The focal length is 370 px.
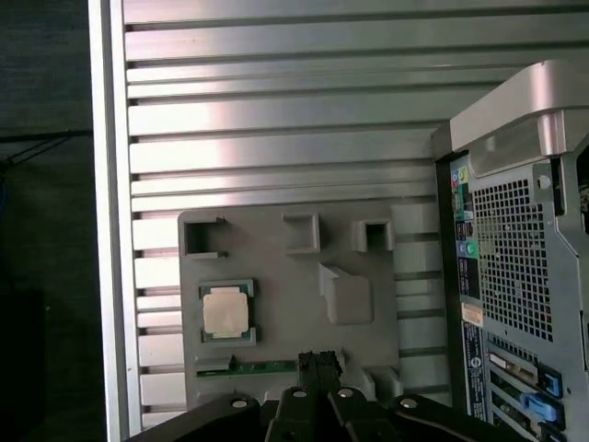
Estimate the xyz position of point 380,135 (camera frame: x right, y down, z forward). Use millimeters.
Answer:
(92, -94, 384)

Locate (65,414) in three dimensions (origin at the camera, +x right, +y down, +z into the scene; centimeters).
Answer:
(-73.8, 61.8, 117.5)

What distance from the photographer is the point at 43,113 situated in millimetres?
1223

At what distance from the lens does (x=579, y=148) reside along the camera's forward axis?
0.746ft

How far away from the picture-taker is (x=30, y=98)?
1.226 m

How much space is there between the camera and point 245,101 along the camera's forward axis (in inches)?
15.08

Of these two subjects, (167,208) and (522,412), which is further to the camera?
(167,208)

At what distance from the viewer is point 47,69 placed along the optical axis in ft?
4.037

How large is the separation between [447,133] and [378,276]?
15.3cm

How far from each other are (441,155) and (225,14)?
0.268 meters

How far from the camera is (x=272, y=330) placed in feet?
1.212

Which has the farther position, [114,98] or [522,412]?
[114,98]

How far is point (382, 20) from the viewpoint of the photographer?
0.388 metres

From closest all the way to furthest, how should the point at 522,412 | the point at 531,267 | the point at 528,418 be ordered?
the point at 531,267 < the point at 528,418 < the point at 522,412

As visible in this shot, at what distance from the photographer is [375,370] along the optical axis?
367 millimetres

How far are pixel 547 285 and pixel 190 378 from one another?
320 millimetres

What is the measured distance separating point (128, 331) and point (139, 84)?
0.846 ft

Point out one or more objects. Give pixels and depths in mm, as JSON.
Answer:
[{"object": "fixture", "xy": [277, 275], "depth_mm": 371}, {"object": "cpu", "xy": [225, 311], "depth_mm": 354}]
